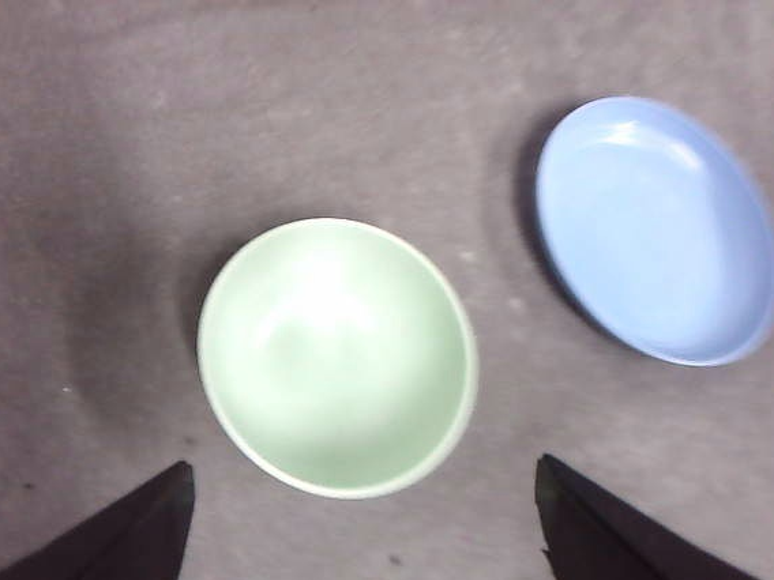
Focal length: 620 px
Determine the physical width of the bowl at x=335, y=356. Just about 13.9 cm.
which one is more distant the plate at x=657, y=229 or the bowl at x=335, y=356 The plate lies farther out.
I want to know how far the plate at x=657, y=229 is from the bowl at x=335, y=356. Just about 26.5 cm.
